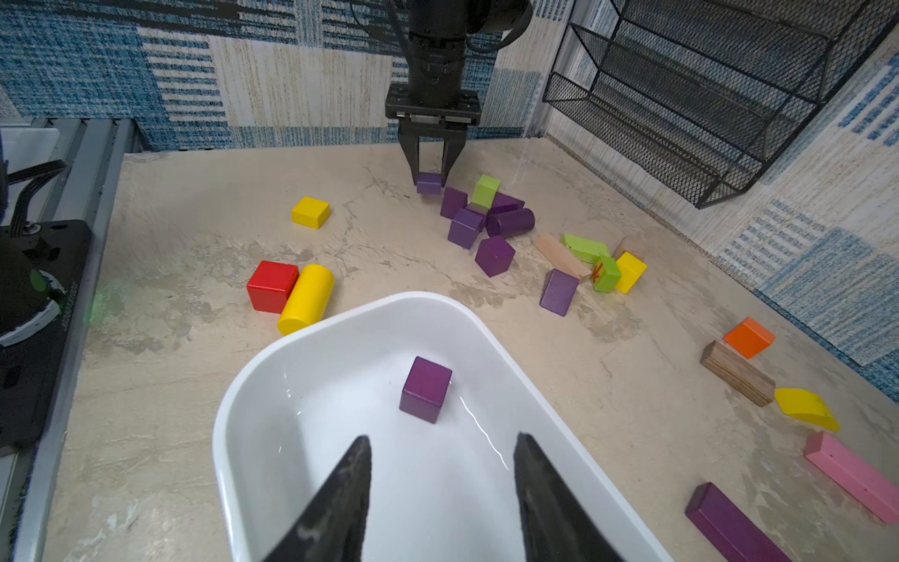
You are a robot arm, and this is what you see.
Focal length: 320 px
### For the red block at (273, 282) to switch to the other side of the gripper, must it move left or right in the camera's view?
right

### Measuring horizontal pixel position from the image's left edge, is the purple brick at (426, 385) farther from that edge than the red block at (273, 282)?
yes

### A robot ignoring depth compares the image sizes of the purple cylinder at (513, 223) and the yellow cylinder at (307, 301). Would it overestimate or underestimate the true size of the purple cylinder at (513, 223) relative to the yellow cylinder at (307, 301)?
underestimate

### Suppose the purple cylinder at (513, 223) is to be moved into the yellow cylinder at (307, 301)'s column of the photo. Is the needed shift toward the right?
no

